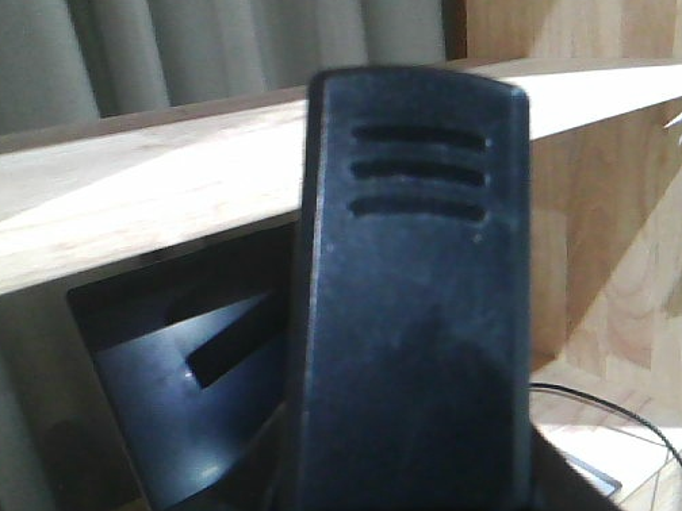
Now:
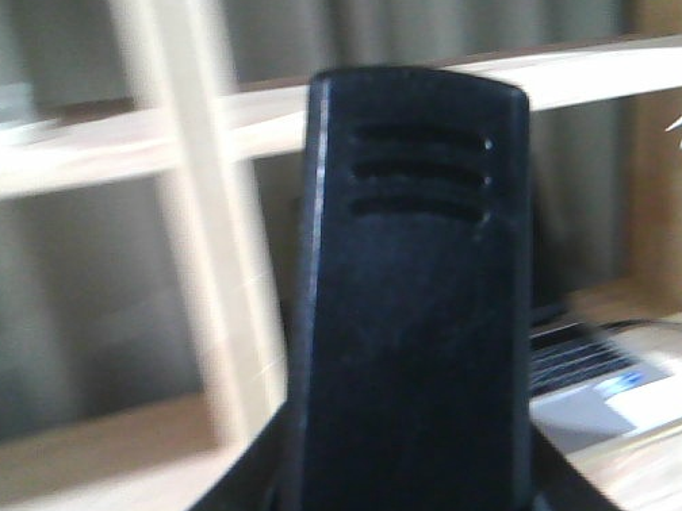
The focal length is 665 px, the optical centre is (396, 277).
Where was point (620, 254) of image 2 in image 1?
hidden
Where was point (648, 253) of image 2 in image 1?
hidden
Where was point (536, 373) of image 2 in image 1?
hidden
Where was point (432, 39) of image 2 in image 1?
[231, 64]
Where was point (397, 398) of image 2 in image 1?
moved
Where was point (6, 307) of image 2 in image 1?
out of view
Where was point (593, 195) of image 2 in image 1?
hidden
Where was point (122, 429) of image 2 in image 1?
out of view
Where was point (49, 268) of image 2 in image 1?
out of view
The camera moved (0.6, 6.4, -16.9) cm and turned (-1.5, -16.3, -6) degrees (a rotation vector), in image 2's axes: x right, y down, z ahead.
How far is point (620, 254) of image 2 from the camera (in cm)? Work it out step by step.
Match in image 1: hidden, so can't triangulate
Estimated depth ≈ 98.5 cm
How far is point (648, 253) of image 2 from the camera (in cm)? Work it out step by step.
Match in image 1: hidden, so can't triangulate
Estimated depth ≈ 92.8 cm
